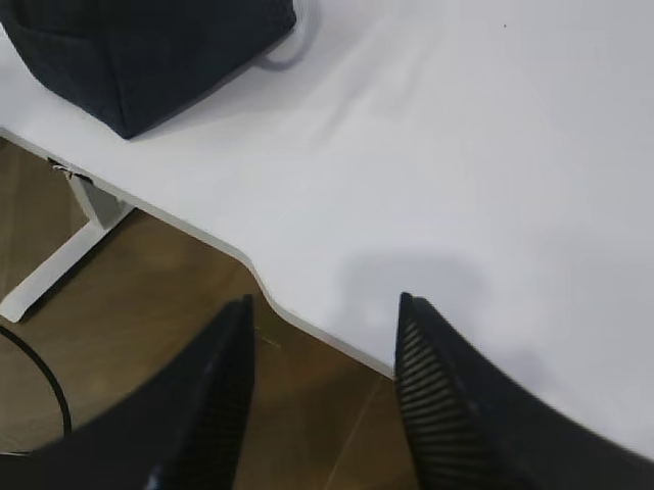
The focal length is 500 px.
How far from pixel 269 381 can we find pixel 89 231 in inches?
24.51

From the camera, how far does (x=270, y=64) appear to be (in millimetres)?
515

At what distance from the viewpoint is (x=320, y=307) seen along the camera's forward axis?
357 mm

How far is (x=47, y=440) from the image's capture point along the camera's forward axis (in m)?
1.03

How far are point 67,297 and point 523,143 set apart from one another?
1.14 m

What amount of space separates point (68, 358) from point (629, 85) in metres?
1.18

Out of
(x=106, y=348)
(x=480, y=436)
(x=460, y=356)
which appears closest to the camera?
(x=480, y=436)

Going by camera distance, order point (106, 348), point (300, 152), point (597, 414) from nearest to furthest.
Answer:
point (597, 414)
point (300, 152)
point (106, 348)

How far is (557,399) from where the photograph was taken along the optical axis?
32.8 cm

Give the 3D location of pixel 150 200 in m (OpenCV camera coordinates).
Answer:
(-0.143, -0.021, 0.403)

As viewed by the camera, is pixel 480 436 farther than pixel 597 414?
No

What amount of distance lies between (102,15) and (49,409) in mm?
979

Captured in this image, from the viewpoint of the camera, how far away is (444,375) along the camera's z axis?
0.277ft

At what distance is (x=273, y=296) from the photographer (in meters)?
0.36

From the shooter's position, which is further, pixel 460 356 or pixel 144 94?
pixel 144 94

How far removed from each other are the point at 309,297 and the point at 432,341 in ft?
0.89

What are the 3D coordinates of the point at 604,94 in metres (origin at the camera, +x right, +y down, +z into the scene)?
(0.281, -0.135, 0.517)

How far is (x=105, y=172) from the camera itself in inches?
16.41

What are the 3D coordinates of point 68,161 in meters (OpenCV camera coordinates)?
(-0.217, -0.054, 0.421)

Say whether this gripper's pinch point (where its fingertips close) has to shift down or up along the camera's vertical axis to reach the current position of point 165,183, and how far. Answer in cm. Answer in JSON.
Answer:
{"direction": "up", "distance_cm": 6.1}

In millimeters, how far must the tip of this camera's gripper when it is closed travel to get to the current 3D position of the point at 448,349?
37

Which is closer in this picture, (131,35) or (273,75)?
(131,35)

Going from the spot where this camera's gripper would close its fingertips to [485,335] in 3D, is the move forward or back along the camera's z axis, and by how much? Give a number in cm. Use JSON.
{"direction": "forward", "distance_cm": 23.1}

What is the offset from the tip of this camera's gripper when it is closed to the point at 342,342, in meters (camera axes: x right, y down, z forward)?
(0.010, 0.055, 0.224)

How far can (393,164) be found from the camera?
44.4cm

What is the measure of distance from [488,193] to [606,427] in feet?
0.64

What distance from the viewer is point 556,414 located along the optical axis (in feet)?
0.24
